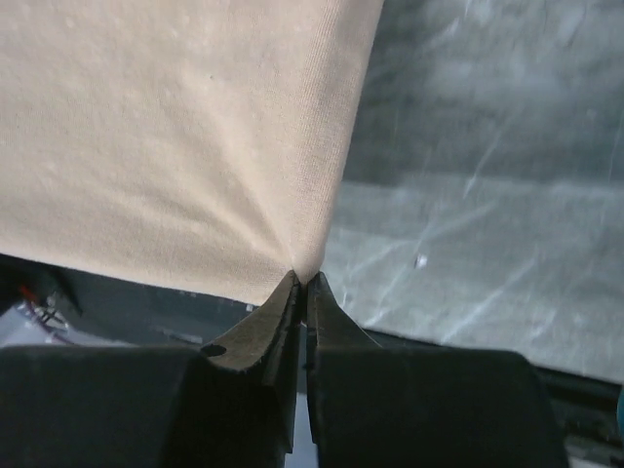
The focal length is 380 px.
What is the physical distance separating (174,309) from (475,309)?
0.25 meters

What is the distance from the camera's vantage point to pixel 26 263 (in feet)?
1.23

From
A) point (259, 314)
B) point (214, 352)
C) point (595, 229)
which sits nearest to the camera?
point (214, 352)

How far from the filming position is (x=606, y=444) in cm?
25.1

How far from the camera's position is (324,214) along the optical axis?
0.442ft

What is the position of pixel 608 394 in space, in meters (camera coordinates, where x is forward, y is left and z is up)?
(0.234, -0.179, -0.100)

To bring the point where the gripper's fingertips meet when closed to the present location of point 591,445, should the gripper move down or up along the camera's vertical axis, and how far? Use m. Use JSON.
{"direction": "down", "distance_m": 0.127}

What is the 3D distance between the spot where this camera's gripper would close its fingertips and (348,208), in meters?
0.07

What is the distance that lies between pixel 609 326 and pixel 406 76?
0.17 metres

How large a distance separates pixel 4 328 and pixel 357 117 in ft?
2.00

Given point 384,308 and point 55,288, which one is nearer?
point 384,308

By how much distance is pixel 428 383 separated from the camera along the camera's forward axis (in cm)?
3.2

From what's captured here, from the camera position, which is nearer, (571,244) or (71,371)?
(71,371)

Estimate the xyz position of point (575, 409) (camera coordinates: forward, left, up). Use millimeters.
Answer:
(241, -163, -113)

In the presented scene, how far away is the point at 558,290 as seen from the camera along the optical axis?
0.20 m

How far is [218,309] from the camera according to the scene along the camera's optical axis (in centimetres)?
31.8

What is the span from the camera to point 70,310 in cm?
41.3

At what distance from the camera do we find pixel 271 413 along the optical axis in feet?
0.21

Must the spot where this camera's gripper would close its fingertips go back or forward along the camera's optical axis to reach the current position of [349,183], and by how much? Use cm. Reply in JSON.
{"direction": "forward", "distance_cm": 4.9}

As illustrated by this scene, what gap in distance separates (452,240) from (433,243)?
0.01 m

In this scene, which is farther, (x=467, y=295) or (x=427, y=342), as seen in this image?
(x=427, y=342)

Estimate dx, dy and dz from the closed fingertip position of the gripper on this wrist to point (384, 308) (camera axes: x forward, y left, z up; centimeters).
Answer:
(10.3, -4.8, -3.2)

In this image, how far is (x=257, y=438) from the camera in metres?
0.06

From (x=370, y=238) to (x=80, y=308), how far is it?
35.3cm

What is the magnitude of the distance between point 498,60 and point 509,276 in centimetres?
11.2

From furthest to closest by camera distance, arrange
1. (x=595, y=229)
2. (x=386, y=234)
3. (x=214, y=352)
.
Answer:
(x=386, y=234) > (x=595, y=229) > (x=214, y=352)

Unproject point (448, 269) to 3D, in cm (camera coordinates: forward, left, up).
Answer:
(21.3, -7.2, -2.1)
